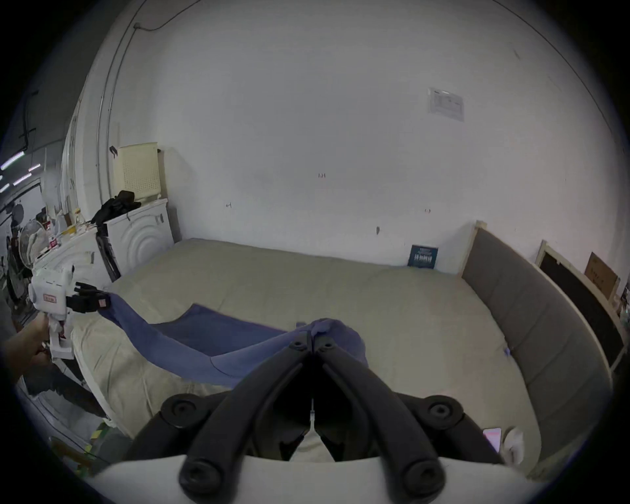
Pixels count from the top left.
<question>Assess if the point at column 193, row 297 is at a larger distance from the camera than the point at column 182, row 113.</question>
<answer>No</answer>
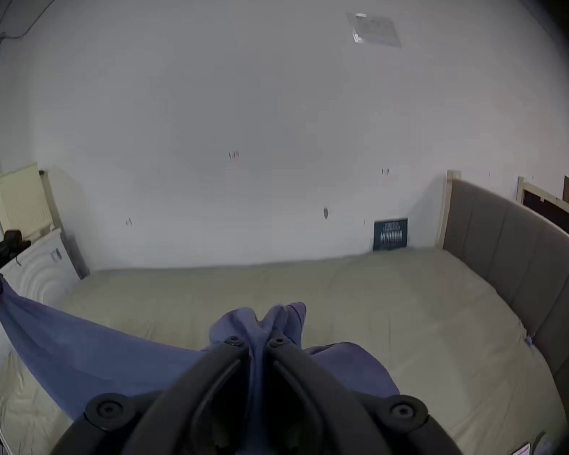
<question>Assess if the point at column 233, row 225 is at a larger distance from the camera than the point at column 243, row 91.</question>
<answer>Yes</answer>
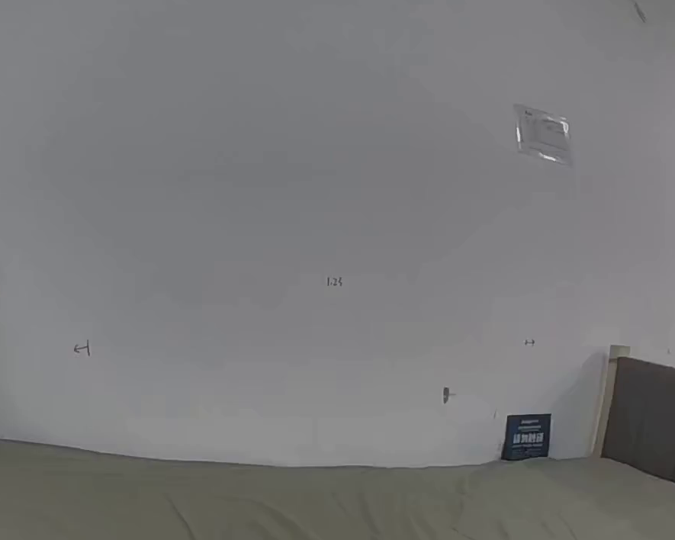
<question>Assess if the point at column 329, row 355 is at a larger distance from the camera than the point at column 91, row 525.</question>
<answer>Yes</answer>
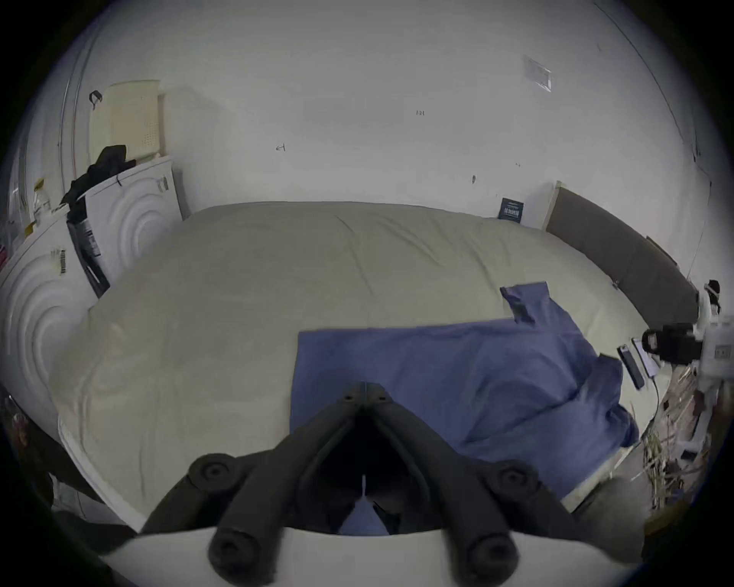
<question>Assess if the point at column 260, row 120 is at a larger distance from the camera than the point at column 307, row 321.</question>
<answer>Yes</answer>
